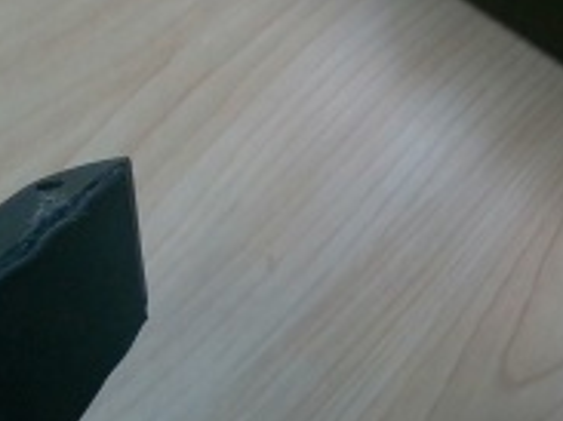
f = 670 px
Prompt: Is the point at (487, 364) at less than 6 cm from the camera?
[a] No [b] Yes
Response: [a] No

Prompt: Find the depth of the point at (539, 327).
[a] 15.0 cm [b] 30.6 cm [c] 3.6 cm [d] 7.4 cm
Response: [a] 15.0 cm

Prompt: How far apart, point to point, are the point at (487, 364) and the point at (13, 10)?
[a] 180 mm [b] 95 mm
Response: [a] 180 mm

